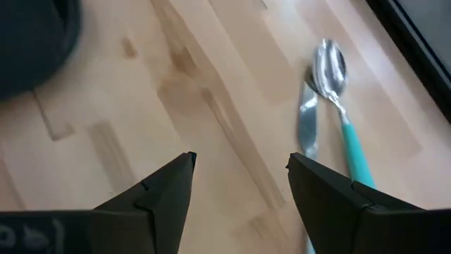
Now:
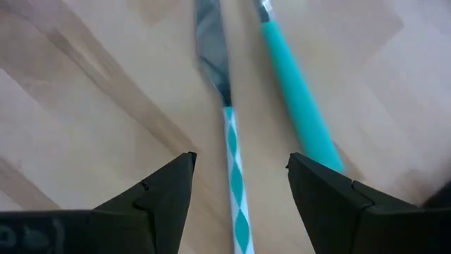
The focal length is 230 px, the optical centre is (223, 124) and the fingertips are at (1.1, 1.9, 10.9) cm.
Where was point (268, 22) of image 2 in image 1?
[345, 119]
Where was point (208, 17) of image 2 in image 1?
[308, 102]
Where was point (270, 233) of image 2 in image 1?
out of view
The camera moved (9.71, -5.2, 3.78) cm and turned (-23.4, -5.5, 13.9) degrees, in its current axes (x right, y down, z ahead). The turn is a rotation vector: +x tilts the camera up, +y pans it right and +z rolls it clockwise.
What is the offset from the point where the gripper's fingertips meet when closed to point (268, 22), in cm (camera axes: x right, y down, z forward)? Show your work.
In image 1: (345, 119)
Lens distortion: small
With the camera's turn undone = (345, 119) rotated by (23.4, 5.5, -13.9) degrees = (376, -25)
Shift in x = 376 - 268 = 108 px
Pixels from centre = 376 - 223 = 153 px
Depth = (focal length * move right - pixels from centre * move ahead) / shift = (230 * 9.71 - 153 * 3.78) / 108 = (2233.3 - 578.34) / 108 = 1654.96 / 108 = 15.3 cm
Right of the camera = (x - centre x) * depth / focal length = (268 - 223) * 15.3 / 230 = 3.0 cm
Down from the camera = (y - centre y) * depth / focal length = (22 - 124) * 15.3 / 230 = -6.8 cm
From the fingertips = (right, down, depth) - fingertips = (3.0, -6.8, 15.3) - (1.1, 1.9, 10.9) = (1.9, -8.7, 4.4) cm
Would closing now pinch that exact spot? no
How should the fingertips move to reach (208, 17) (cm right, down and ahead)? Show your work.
In image 1: (308, 102)
Lens distortion: small
With the camera's turn undone = (308, 102) rotated by (23.4, 5.5, -13.9) degrees = (328, -34)
Shift in x = 328 - 208 = 120 px
Pixels from centre = 328 - 223 = 105 px
Depth = (focal length * move right - pixels from centre * move ahead) / shift = (230 * 9.71 - 105 * 3.78) / 120 = (2233.3 - 396.9) / 120 = 1836.4 / 120 = 15.3 cm
Right of the camera = (x - centre x) * depth / focal length = (208 - 223) * 15.3 / 230 = -1.0 cm
Down from the camera = (y - centre y) * depth / focal length = (17 - 124) * 15.3 / 230 = -7.1 cm
From the fingertips = (right, down, depth) - fingertips = (-1.0, -7.1, 15.3) - (1.1, 1.9, 10.9) = (-2.1, -9.0, 4.4) cm
Would closing now pinch that exact spot? no
